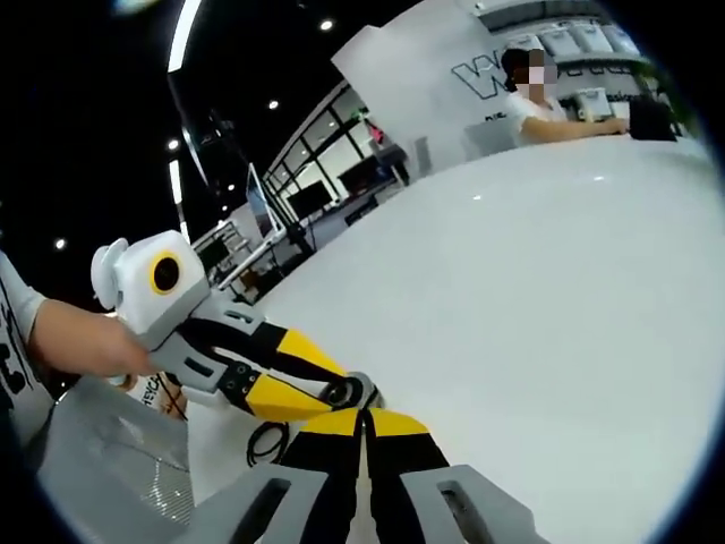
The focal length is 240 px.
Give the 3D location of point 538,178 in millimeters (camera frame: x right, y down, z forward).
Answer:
(322, -204, 323)

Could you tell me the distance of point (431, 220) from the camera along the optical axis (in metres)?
0.41

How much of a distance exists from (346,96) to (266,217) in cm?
325.3

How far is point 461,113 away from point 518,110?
575 millimetres

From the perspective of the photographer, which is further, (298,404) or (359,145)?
(359,145)

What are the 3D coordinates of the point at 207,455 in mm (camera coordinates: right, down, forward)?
(-160, 170, 159)

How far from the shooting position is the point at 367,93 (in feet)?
6.31

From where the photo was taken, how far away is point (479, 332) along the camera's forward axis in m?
0.15

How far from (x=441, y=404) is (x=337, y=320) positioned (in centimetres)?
17.4

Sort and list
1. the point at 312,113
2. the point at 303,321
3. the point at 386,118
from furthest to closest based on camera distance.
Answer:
the point at 312,113 > the point at 386,118 > the point at 303,321

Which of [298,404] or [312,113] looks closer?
[298,404]

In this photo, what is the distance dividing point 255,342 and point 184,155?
3.43m

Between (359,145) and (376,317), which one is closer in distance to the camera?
(376,317)

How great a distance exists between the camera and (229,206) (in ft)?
13.94

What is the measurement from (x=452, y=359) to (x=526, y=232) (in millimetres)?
173

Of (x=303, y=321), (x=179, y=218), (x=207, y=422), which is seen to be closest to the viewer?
(x=207, y=422)

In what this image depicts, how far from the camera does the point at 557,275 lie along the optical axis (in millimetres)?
140

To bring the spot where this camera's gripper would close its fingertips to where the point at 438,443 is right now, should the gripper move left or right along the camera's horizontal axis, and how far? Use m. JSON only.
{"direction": "right", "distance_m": 0.033}

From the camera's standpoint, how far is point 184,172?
2390mm

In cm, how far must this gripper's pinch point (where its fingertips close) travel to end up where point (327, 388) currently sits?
3.6

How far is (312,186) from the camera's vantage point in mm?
2677

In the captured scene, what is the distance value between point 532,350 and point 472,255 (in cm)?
14.3

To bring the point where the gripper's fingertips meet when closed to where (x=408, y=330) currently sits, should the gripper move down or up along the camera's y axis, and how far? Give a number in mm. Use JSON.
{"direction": "up", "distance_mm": 28}

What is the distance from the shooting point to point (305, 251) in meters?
0.83

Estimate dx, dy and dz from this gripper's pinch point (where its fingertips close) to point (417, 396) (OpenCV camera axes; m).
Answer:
(0.027, 0.003, 0.006)

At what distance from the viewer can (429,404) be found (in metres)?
0.12

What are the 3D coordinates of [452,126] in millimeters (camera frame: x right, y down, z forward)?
(823, -1529, 1769)
